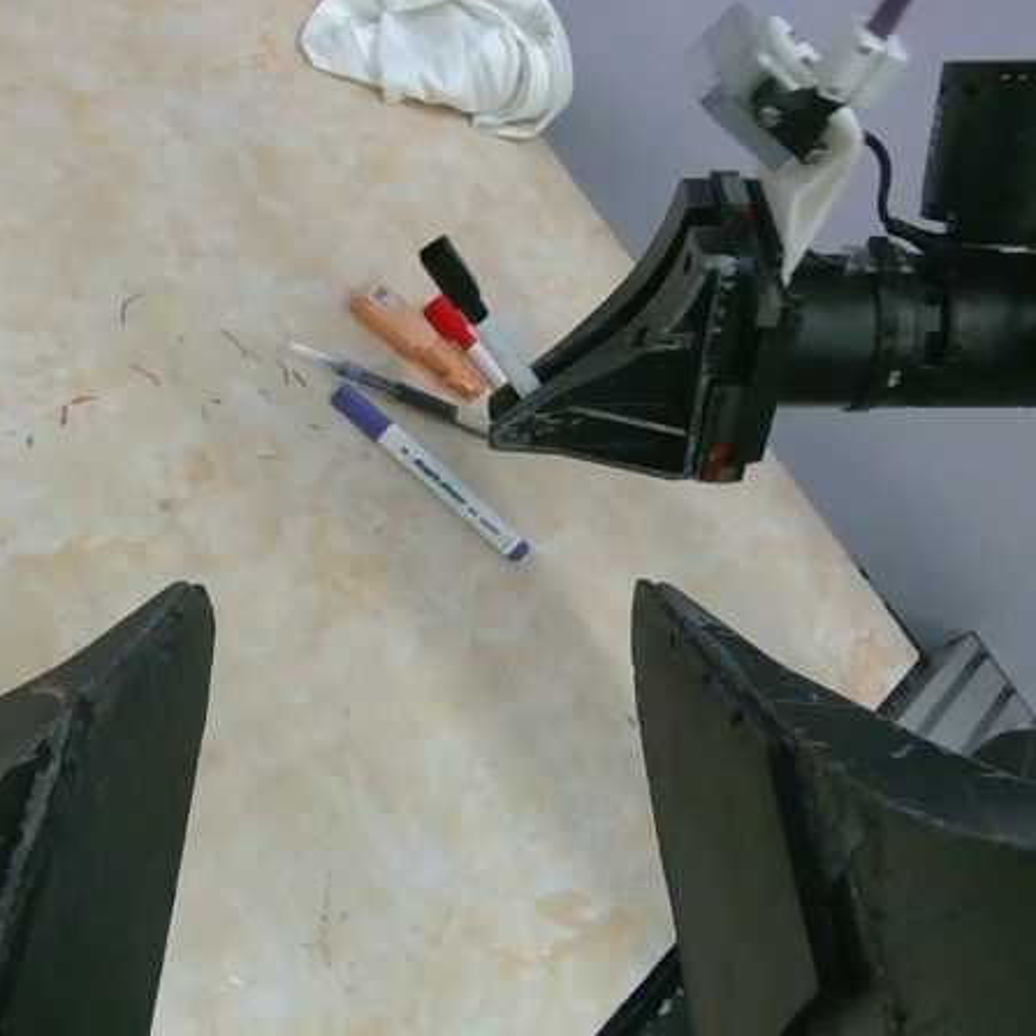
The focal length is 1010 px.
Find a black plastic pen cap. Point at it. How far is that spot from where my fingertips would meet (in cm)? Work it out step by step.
Where the fingertips would meet: pixel (422, 611), depth: about 14.9 cm
Black plastic pen cap: pixel (443, 265), depth: about 35.8 cm
Forward = object depth - fingertip depth = 35.8 - 14.9 = 20.9 cm
Right of the fingertips: about 0.8 cm
Down from the fingertips: about -9.6 cm
Distance = sqrt(forward^2 + right^2 + down^2) = sqrt(20.9^2 + 0.8^2 + (-9.6)^2) = 23.0 cm
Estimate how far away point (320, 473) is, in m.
0.461
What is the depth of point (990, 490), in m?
0.688
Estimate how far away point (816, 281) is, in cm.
34.8
